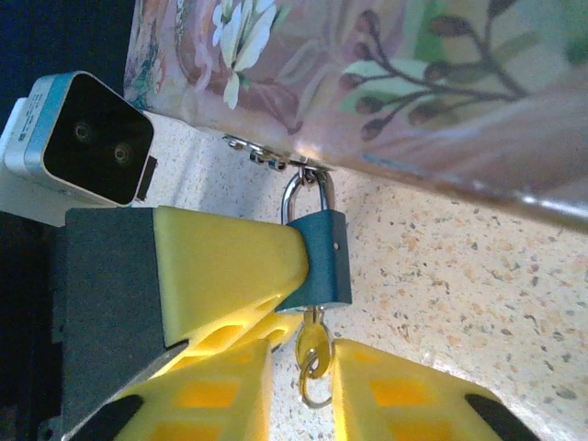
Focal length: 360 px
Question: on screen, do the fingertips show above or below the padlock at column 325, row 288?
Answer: below

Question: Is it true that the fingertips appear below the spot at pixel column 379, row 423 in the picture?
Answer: no

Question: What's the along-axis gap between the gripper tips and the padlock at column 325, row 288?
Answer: 0.009 m

